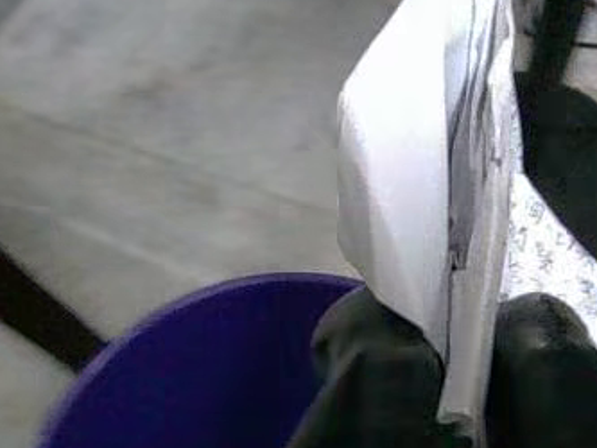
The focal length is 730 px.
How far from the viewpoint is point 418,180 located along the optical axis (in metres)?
0.081

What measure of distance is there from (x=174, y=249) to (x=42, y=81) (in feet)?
0.888

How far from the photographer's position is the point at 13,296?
516 millimetres

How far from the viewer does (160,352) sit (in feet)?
1.360

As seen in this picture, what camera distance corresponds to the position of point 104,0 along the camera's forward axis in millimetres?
914

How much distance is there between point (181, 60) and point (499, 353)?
0.835m

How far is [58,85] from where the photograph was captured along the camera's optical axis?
875mm

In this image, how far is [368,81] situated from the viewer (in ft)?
0.273

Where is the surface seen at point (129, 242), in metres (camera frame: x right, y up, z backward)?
(-0.171, -0.022, -0.778)

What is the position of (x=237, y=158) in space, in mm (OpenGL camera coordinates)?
(-63, 68, -807)

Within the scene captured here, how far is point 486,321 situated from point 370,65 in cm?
3.2

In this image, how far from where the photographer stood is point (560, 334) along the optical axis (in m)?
0.071

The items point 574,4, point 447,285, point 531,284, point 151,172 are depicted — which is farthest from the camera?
point 151,172

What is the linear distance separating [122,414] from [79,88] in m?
0.543

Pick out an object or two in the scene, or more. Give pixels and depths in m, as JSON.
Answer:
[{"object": "crumpled paper scrap", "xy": [438, 165], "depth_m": 0.082}]

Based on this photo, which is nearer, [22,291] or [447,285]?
[447,285]

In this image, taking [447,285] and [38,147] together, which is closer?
[447,285]

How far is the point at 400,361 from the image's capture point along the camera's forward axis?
67mm
